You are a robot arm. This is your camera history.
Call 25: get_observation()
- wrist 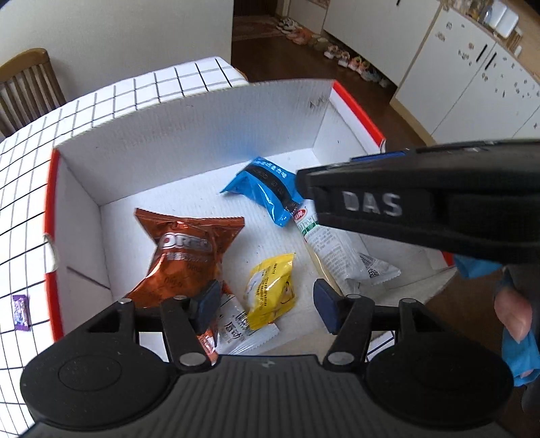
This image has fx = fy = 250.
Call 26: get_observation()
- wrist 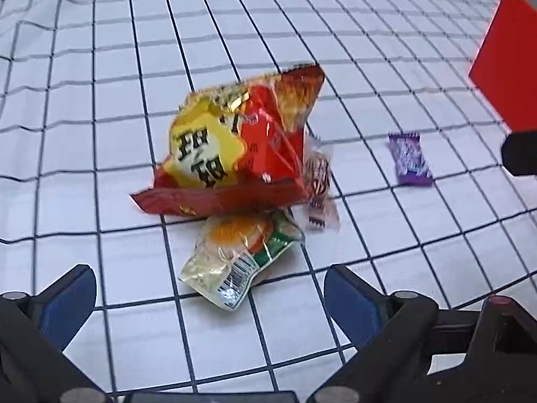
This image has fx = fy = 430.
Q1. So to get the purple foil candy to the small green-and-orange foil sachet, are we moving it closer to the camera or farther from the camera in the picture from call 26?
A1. closer

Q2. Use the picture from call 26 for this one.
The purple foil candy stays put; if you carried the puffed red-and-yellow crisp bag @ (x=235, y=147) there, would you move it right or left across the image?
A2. right

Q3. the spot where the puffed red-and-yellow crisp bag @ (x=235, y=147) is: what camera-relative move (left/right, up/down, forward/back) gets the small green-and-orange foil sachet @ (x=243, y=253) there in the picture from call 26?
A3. 4 mm left / 48 mm up / 6 mm forward

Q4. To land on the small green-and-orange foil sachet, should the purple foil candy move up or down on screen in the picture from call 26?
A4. down

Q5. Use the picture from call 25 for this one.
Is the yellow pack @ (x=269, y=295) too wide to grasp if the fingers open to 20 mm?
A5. yes

